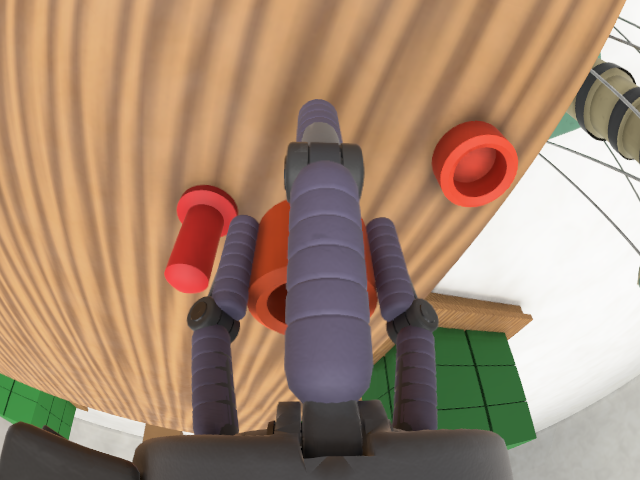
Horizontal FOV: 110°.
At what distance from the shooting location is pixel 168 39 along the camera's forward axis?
0.136 m

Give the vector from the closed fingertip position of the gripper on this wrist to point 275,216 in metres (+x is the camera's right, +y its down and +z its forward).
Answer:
(-0.016, 0.002, 0.005)

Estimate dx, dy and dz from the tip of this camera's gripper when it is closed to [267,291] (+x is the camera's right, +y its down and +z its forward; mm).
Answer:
(-17, 31, -11)

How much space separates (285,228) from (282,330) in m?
0.045

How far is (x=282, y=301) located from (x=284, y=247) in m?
0.036

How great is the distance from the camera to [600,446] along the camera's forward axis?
15.987ft

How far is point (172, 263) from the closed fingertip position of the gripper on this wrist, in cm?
8.8

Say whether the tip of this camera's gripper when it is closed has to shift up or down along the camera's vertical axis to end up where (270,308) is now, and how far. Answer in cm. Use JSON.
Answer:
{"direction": "down", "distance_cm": 4.0}

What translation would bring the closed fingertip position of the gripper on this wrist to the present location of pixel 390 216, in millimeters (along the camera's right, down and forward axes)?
(51, -4, 95)

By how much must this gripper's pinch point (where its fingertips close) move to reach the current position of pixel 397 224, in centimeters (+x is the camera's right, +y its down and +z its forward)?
(5.7, 0.1, 10.0)

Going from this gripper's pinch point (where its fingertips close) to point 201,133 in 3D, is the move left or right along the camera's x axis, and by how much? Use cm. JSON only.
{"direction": "left", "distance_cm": 6.6}

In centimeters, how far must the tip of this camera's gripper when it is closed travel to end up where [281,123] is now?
7.2

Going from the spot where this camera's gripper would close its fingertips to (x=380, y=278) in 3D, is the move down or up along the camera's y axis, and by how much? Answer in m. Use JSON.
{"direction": "down", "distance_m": 0.027}

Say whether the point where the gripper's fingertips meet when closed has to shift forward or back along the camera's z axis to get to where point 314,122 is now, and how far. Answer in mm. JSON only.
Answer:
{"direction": "back", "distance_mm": 39}

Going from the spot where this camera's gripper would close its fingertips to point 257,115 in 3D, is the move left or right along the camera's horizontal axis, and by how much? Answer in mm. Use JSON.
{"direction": "left", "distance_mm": 32}

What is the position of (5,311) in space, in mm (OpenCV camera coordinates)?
(-464, 105, 327)

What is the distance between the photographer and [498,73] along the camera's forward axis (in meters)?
0.151

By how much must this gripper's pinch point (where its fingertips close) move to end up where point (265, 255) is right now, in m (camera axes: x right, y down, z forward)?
(-0.018, 0.018, -0.008)

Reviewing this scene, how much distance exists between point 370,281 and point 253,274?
0.144 ft

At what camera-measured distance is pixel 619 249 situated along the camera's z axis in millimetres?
1458
